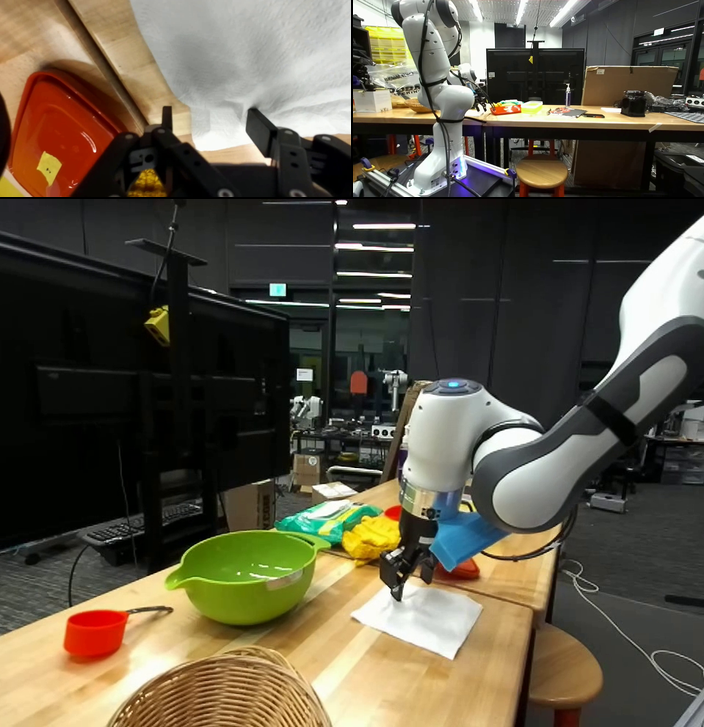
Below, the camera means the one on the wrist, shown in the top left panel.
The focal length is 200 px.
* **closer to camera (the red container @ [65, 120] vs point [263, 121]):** Point [263, 121].
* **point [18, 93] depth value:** 20.1 centimeters.
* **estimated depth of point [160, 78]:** 16.1 centimeters.
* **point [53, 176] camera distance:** 22.8 centimeters.
